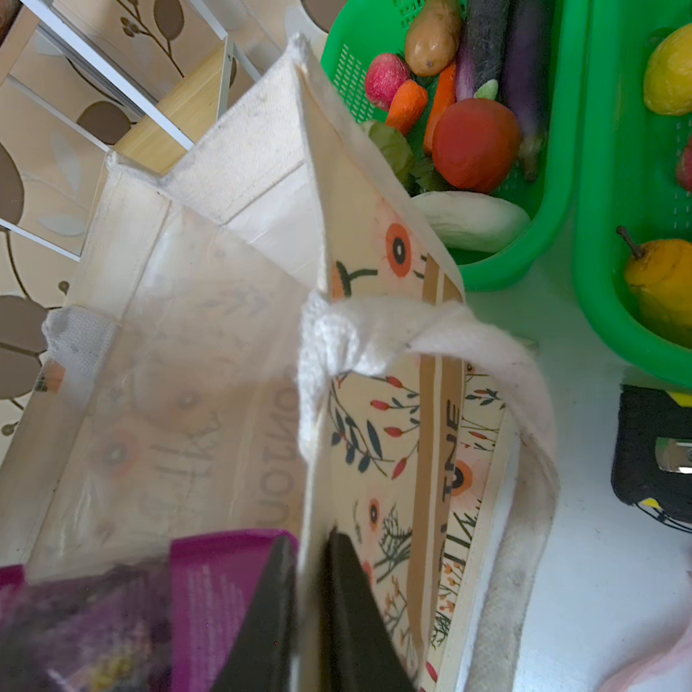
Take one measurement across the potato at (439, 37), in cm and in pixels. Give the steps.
Physical span ≈ 5.4 cm
Edge pixels: (407, 34), (459, 40)
Apparent span = √((459 − 407)² + (40 − 34)²) = 52 px
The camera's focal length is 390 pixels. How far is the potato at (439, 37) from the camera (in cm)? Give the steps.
Depth = focal length × physical span ÷ apparent span = 390 × 5.4 ÷ 52 = 40.5 cm
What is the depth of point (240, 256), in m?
0.22
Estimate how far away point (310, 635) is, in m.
0.07
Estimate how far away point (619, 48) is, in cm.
25.7
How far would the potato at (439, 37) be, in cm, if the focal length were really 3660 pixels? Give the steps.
Depth = focal length × physical span ÷ apparent span = 3660 × 5.4 ÷ 52 = 380.1 cm
